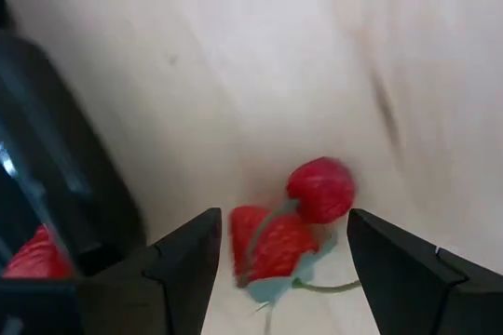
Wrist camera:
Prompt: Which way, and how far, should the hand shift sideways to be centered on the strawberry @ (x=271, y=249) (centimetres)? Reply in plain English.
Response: My estimate is 0.6 centimeters left.

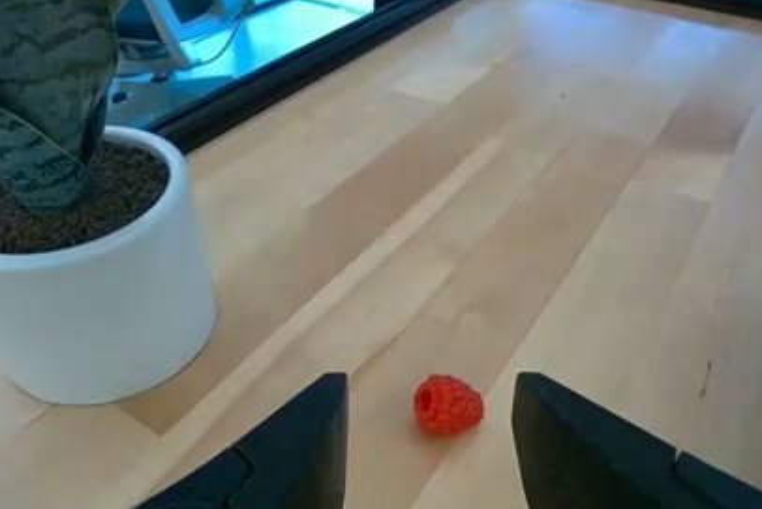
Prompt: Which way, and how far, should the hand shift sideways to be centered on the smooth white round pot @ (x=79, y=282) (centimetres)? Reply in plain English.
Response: My estimate is 10.5 centimeters left.

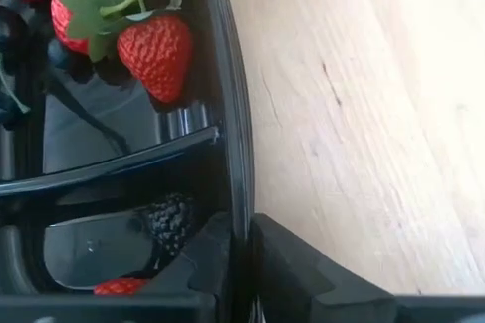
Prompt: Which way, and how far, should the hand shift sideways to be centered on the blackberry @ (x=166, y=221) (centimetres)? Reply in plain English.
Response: My estimate is 2.9 centimeters left.

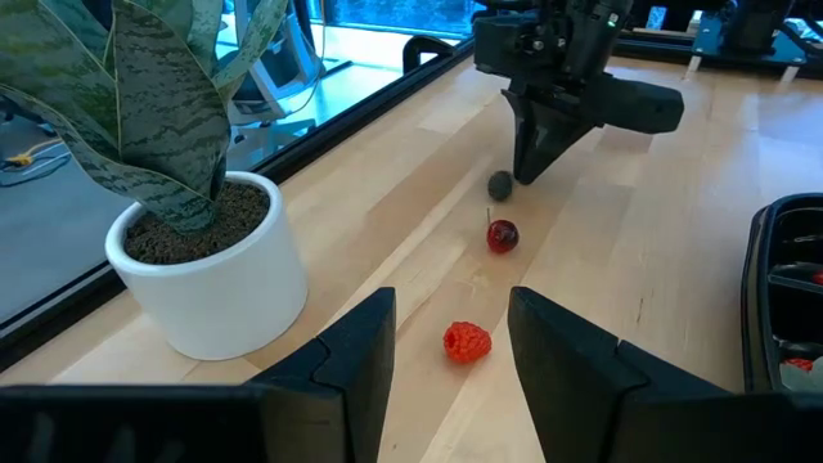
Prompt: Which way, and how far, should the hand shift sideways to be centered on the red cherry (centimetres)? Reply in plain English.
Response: My estimate is 5.0 centimeters right.

